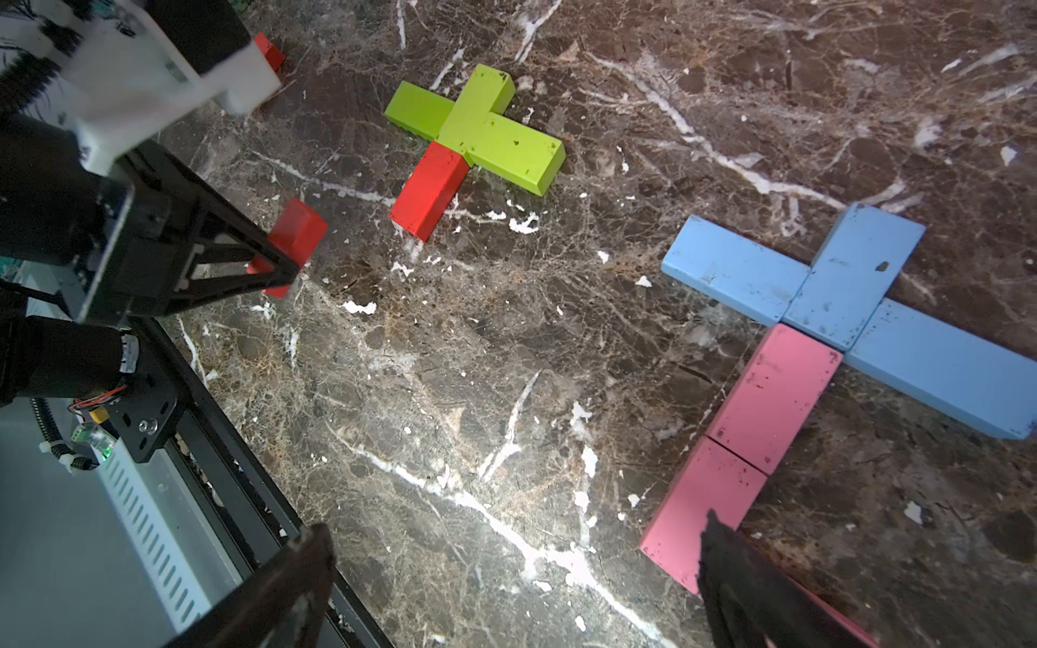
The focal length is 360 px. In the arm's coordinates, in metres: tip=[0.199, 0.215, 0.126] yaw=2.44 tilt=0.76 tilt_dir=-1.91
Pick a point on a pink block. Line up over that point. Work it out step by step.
Pink block: pixel (772, 399)
Spot straight below the gripper: (582, 481)
Error right in the image: about 0.091 m
Error up in the image: about 0.039 m
Image right, in the arm's axes = (cos(yaw), sin(yaw)) = (cos(2.44), sin(2.44)) = (-0.764, 0.645)
Image up, in the arm's axes = (-sin(yaw), cos(yaw)) = (-0.645, -0.764)
Move = error right * image right + error up * image up = 0.091 * (-0.764, 0.645) + 0.039 * (-0.645, -0.764) = (-0.095, 0.029) m
Goal = tip + move = (0.199, 0.215) + (-0.095, 0.029) = (0.104, 0.244) m
Length of the move = sqrt((-0.095)^2 + 0.029^2) = 0.099 m
Lined up to begin with (within 0.02 m)? 0.099 >= 0.02, so no
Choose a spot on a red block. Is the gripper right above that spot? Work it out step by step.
Red block: pixel (440, 171)
Spot straight below the gripper: (582, 481)
Error right in the image: about -0.088 m
Error up in the image: about 0.188 m
Image right, in the arm's axes = (cos(yaw), sin(yaw)) = (cos(2.44), sin(2.44)) = (-0.764, 0.645)
Image up, in the arm's axes = (-sin(yaw), cos(yaw)) = (-0.645, -0.764)
Move = error right * image right + error up * image up = -0.088 * (-0.764, 0.645) + 0.188 * (-0.645, -0.764) = (-0.054, -0.200) m
Goal = tip + move = (0.199, 0.215) + (-0.054, -0.200) = (0.145, 0.015) m
Length of the move = sqrt((-0.054)^2 + (-0.200)^2) = 0.207 m
Lined up (within 0.02 m)? 0.207 >= 0.02, so no
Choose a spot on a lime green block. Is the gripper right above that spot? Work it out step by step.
Lime green block: pixel (419, 111)
Spot straight below the gripper: (582, 481)
Error right in the image: about -0.108 m
Error up in the image: about 0.240 m
Image right, in the arm's axes = (cos(yaw), sin(yaw)) = (cos(2.44), sin(2.44)) = (-0.764, 0.645)
Image up, in the arm's axes = (-sin(yaw), cos(yaw)) = (-0.645, -0.764)
Move = error right * image right + error up * image up = -0.108 * (-0.764, 0.645) + 0.240 * (-0.645, -0.764) = (-0.072, -0.253) m
Goal = tip + move = (0.199, 0.215) + (-0.072, -0.253) = (0.127, -0.038) m
Length of the move = sqrt((-0.072)^2 + (-0.253)^2) = 0.263 m
Lined up (within 0.02 m)? 0.263 >= 0.02, so no
